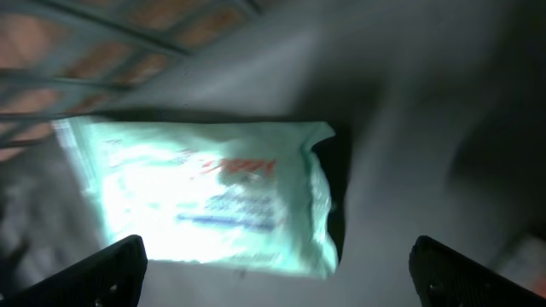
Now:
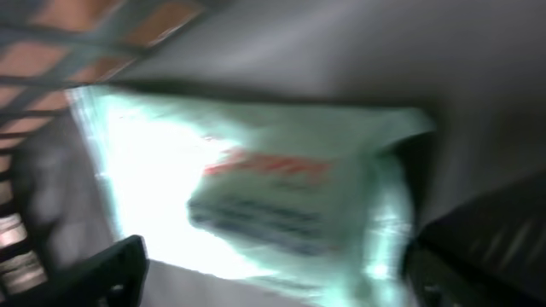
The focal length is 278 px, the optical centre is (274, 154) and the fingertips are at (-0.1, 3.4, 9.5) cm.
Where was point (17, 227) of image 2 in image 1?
out of view
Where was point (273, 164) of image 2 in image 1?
[236, 166]
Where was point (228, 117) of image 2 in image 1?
[200, 135]
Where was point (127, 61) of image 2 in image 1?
[110, 95]
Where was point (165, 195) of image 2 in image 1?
[152, 200]
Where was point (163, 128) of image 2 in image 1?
[146, 148]
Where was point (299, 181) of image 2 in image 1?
[257, 175]
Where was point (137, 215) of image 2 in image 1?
[125, 221]
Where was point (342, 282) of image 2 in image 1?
[293, 246]
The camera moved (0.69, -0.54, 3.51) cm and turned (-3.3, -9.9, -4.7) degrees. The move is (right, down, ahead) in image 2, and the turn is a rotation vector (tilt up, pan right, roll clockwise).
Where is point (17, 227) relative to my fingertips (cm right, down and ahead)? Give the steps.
In image 1: out of view, so can't triangulate
Depth ~ 19.8 cm
Right of the camera ~ -18.6 cm
Down from the camera ~ 5.3 cm
Offset = (right, down, depth) - fingertips = (-18.6, 5.3, 19.8) - (-0.1, 3.4, 9.5) = (-18.5, 1.9, 10.3) cm
Between the fingers? no
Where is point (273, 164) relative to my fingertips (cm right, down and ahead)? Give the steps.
In image 1: (236, 166)
Lens distortion: small
With the camera's turn undone = (236, 166) rotated by (3.3, 9.9, 4.7) degrees = (284, 149)
Shift in y = 149 - 164 = -15 px
Pixels from centre = 149 - 154 = -5 px
Depth = (focal length * move down - pixels from centre * move ahead) / shift = (278 * (-0.54) - (-5) * 3.51) / (-15) = (-150.12 - (-17.55)) / (-15) = -132.57 / (-15) = 8.8 cm
Right of the camera = (x - centre x) * depth / focal length = (273 - 274) * 8.8 / 278 = 0.0 cm
Down from the camera = (y - centre y) * depth / focal length = (164 - 154) * 8.8 / 278 = 0.3 cm
Offset = (right, down, depth) - fingertips = (0.0, 0.3, 8.8) - (-0.1, 3.4, 9.5) = (0.1, -3.1, -0.7) cm
Between the fingers? no
